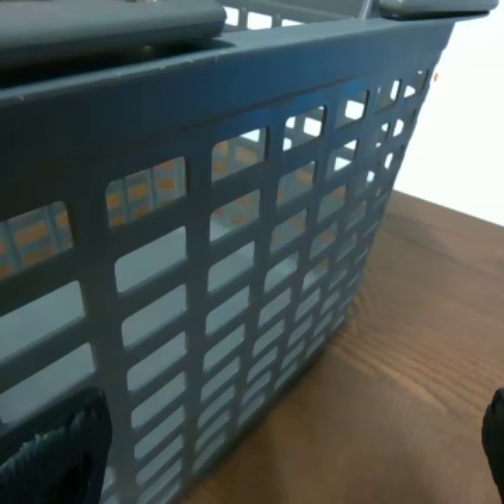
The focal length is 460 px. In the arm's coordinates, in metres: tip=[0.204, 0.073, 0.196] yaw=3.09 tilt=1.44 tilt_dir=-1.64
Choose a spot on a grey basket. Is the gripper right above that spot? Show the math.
Grey basket: pixel (192, 266)
Going straight down, the gripper lands: below the picture
Gap right in the picture ≈ -0.031 m
Gap up in the picture ≈ 0.059 m
Picture right, in the arm's axes = (cos(yaw), sin(yaw)) = (cos(3.09), sin(3.09)) = (-0.999, 0.052)
Picture up, in the arm's axes = (-sin(yaw), cos(yaw)) = (-0.052, -0.999)
Move = gap right * picture right + gap up * picture up = -0.031 * (-0.999, 0.052) + 0.059 * (-0.052, -0.999) = (0.028, -0.061) m
Goal = tip + move = (0.204, 0.073) + (0.028, -0.061) = (0.232, 0.012) m
Distance to move = sqrt(0.028^2 + (-0.061)^2) = 0.067 m
Lined up (within 0.02 m)? 0.067 >= 0.02, so no
